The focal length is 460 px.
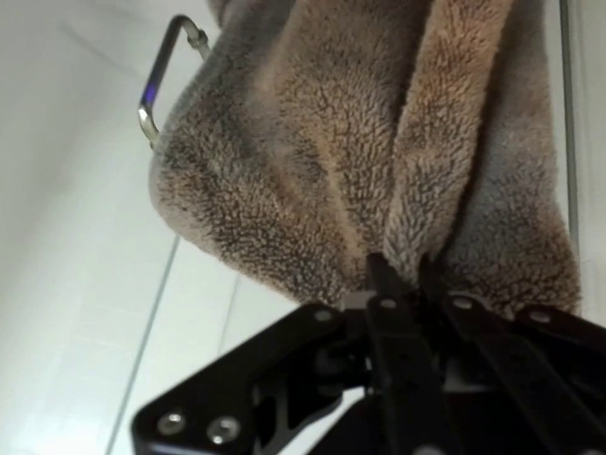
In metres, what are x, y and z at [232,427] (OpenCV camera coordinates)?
(-0.013, 0.037, 0.086)

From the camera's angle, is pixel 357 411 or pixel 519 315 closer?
pixel 357 411

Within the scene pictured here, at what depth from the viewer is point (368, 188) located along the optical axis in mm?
154

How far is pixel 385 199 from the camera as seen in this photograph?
0.153 meters

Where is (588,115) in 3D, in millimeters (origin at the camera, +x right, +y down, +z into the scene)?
(744, -290, 1182)

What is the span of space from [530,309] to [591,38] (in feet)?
4.768

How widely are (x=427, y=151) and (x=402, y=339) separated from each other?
2.74 inches

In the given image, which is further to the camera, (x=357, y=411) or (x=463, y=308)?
(x=463, y=308)

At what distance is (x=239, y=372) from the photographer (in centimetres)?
9.8

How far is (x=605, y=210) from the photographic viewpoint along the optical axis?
1.036m

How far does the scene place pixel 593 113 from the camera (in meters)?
1.168

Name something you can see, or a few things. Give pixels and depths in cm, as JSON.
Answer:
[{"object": "grey-brown towel", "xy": [343, 126], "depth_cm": 16.2}]

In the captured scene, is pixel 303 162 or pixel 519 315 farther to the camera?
pixel 303 162

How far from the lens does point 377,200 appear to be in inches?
6.03

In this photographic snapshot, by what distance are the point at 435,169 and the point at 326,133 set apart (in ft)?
0.134

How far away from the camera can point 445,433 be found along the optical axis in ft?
0.239

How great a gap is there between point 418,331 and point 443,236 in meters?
0.048

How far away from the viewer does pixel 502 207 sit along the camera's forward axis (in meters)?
0.149
